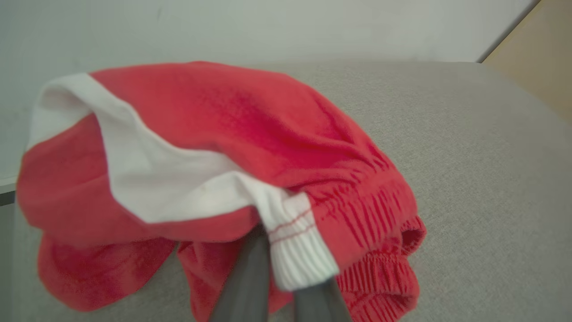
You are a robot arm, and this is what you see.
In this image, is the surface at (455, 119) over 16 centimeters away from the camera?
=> yes
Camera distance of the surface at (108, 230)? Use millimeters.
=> I'd say 88 millimeters.
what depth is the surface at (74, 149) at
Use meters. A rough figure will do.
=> Roughly 0.09 meters.
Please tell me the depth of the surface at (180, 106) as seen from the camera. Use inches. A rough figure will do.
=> About 4 inches.
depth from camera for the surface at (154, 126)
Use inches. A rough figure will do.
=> Looks like 3 inches.
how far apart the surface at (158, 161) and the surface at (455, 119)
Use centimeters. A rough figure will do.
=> I get 32 centimeters.
